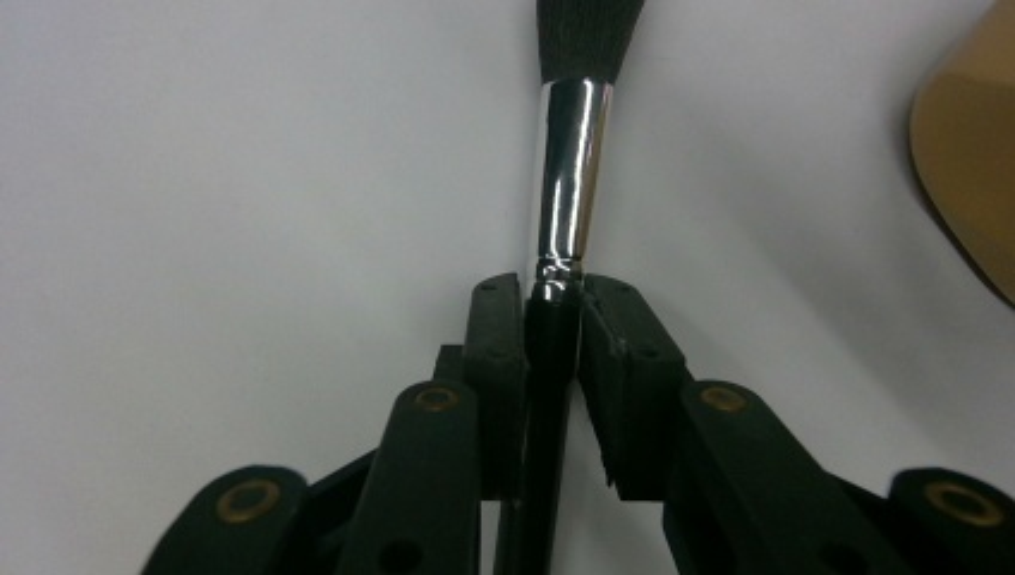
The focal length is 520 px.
- Can you measure the brush seen at (587, 27) to the silver ferrule seen at (575, 99) (m)?
- About 0.012 m.
- Sanity check: how long is the silver ferrule seen at (575, 99) really (m)?
- Looks like 0.037 m.
- From this vantage point, how far off is the silver ferrule seen at (575, 99) (m)?
- Somewhere near 0.088 m.
